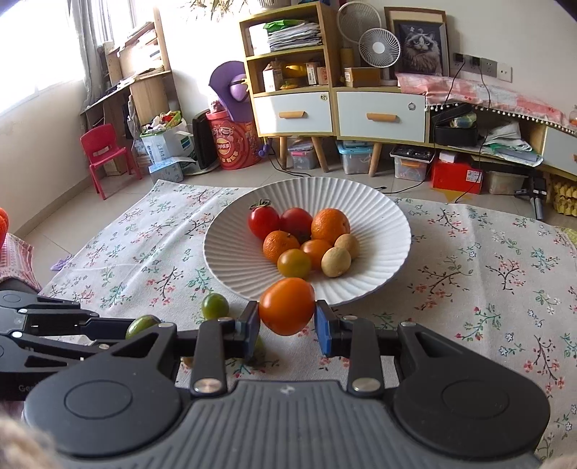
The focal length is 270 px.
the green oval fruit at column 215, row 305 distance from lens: 9.1 inches
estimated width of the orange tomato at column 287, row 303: 1.3 inches
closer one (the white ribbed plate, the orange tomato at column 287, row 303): The orange tomato
